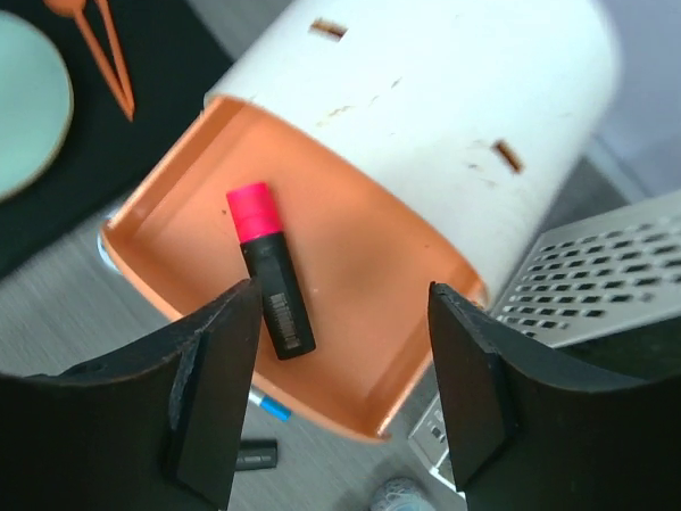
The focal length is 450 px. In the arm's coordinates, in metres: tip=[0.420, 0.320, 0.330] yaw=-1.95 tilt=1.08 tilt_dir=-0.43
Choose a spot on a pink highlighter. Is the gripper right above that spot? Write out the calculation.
Pink highlighter: at (255, 215)
Going straight down, the gripper lands at: (327, 308)
Gap right in the picture ≈ -0.044 m
Gap up in the picture ≈ 0.053 m
Picture right, in the arm's axes = (cos(yaw), sin(yaw)) = (cos(-1.95), sin(-1.95)) = (-0.370, -0.929)
Picture up, in the arm's axes = (-sin(yaw), cos(yaw)) = (0.929, -0.370)
Move = gap right × picture right + gap up × picture up = -0.044 × (-0.370, -0.929) + 0.053 × (0.929, -0.370) = (0.066, 0.021) m
Target = tip + move = (0.420, 0.320) + (0.066, 0.021) = (0.486, 0.341) m
Distance to move = √(0.066² + 0.021²) = 0.069 m
Lined up (within 0.02 m)? 0.069 ≥ 0.02, so no
